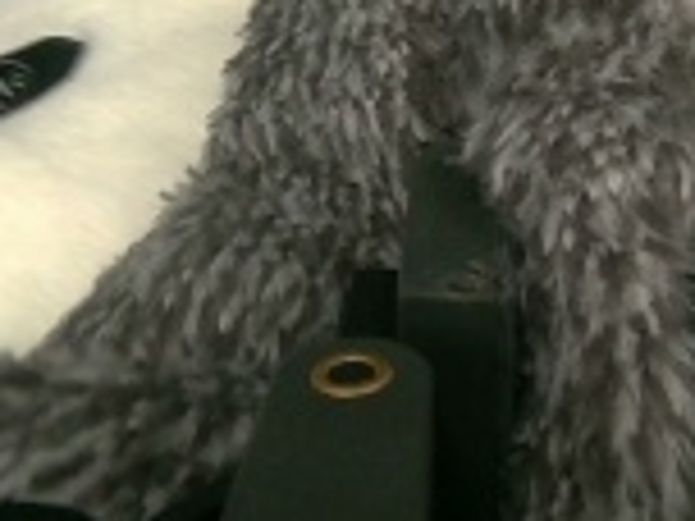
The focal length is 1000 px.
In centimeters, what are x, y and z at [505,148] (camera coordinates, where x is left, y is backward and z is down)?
(-1.5, -9.0, -1.0)

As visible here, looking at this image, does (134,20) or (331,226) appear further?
(134,20)

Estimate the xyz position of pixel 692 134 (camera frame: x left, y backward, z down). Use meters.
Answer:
(-0.031, -0.086, -0.011)

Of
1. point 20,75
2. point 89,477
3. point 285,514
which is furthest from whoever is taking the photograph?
point 20,75

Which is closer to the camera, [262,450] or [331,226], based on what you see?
[262,450]

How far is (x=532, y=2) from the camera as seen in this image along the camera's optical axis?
0.310 ft

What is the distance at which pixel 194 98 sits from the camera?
0.16 metres

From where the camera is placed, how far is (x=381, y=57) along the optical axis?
0.11 m

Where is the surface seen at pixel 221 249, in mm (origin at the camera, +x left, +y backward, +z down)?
(13, -106, -1)

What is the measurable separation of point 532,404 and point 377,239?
2.9cm

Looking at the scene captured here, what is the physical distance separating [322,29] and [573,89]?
3.5 cm

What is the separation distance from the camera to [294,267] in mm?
104

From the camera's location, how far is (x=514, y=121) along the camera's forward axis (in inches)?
3.57

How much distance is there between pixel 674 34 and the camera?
0.09 m

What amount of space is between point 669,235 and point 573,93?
1.6cm

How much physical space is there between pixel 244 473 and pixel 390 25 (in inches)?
2.33

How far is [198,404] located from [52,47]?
0.308 feet

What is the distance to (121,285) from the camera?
109 millimetres

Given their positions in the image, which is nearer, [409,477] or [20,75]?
[409,477]

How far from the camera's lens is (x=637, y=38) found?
0.09 m

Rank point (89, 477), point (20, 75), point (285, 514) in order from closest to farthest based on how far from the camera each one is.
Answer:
point (285, 514) → point (89, 477) → point (20, 75)

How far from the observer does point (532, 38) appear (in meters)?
0.09
